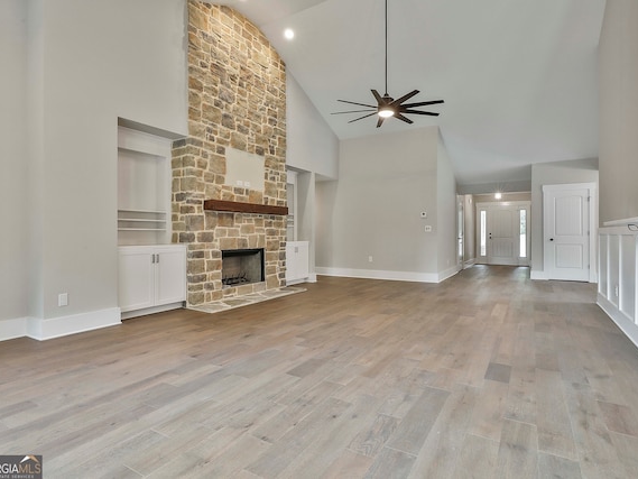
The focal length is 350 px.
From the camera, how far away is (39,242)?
3.59m

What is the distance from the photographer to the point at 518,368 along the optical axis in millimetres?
2654

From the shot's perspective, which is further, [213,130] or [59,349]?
[213,130]

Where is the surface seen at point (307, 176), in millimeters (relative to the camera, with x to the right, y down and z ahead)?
(-237, -1368, 7652)

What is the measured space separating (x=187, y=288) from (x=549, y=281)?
24.5ft

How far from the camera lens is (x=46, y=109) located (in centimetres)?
358

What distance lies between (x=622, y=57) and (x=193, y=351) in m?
5.34

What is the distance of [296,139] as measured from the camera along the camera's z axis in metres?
7.16

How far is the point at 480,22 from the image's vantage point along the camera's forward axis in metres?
5.12

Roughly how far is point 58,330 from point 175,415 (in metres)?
2.45

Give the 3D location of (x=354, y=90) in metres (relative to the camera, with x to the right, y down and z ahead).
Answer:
(0.72, -2.95, 6.92)

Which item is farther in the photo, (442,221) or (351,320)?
(442,221)

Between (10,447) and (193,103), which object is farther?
(193,103)

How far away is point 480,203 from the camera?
40.1 ft

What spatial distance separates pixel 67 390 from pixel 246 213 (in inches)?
150

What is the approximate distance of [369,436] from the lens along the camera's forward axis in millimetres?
1764

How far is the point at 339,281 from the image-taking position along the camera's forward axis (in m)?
7.68

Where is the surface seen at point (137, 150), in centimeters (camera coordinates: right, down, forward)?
(-243, -119, 478)

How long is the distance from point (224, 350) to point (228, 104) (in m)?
3.94

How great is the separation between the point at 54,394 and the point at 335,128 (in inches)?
281

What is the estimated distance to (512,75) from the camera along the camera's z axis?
5.84m

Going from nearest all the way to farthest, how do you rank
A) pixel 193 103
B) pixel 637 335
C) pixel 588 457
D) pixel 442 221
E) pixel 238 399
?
1. pixel 588 457
2. pixel 238 399
3. pixel 637 335
4. pixel 193 103
5. pixel 442 221

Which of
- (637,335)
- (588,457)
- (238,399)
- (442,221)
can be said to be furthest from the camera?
(442,221)
